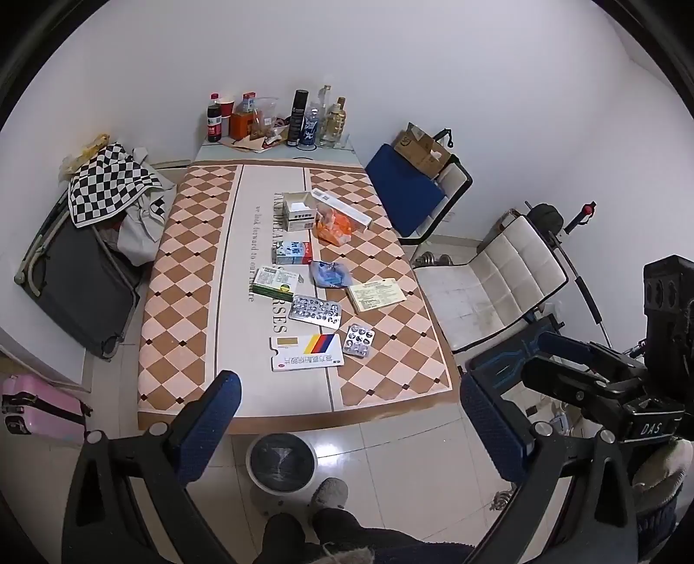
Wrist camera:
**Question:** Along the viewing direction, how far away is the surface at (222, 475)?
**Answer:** It's about 0.852 m away.

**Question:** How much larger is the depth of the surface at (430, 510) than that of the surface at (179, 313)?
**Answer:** Looks like 0.470 m.

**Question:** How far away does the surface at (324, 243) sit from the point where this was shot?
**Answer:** It's about 0.711 m away.

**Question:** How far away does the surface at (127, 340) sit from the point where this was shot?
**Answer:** Depth: 1.017 m.

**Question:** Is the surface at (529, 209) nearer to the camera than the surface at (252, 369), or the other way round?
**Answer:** The surface at (252, 369) is nearer the lens.

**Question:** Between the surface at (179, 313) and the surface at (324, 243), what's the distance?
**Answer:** Straight line: 0.413 m.

